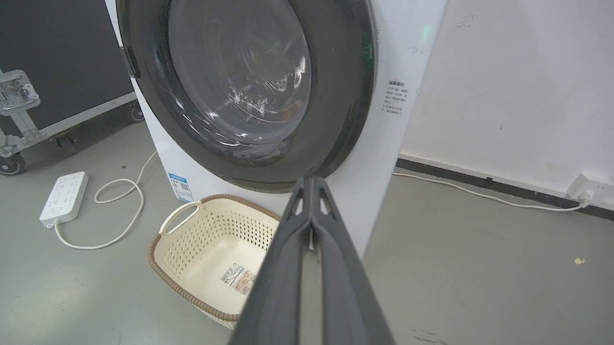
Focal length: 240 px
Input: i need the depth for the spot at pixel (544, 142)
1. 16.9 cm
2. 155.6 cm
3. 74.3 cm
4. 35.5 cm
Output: 3
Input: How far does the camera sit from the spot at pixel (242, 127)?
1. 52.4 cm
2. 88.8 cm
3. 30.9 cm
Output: 1
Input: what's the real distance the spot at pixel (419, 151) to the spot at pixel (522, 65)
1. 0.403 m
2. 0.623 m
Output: 1
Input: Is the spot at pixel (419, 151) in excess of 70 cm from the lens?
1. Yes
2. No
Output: 1
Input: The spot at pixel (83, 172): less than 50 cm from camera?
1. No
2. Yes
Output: 1
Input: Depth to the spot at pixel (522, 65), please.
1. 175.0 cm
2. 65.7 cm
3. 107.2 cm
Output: 2
